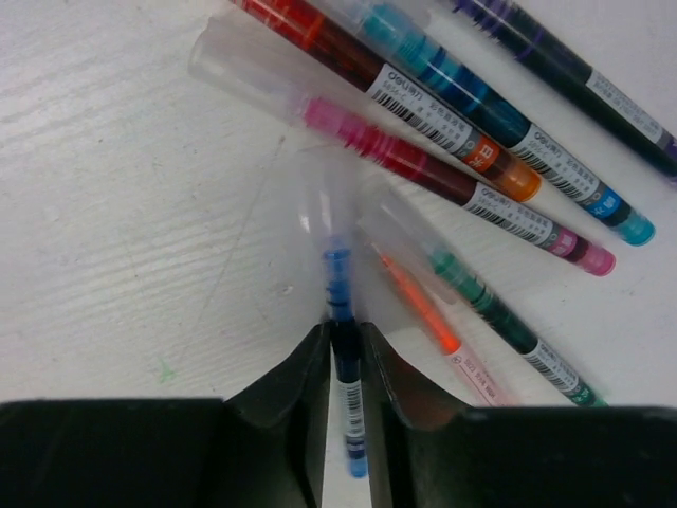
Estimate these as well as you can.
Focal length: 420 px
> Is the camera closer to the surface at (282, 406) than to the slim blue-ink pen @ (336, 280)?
yes
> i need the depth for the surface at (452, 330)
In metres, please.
around 0.150 m
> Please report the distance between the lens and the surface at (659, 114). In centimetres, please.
around 12.0 cm
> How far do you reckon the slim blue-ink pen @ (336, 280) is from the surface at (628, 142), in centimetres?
around 9.4 cm
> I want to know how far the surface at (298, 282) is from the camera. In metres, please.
around 0.140 m
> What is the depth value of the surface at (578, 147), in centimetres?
around 12.2 cm
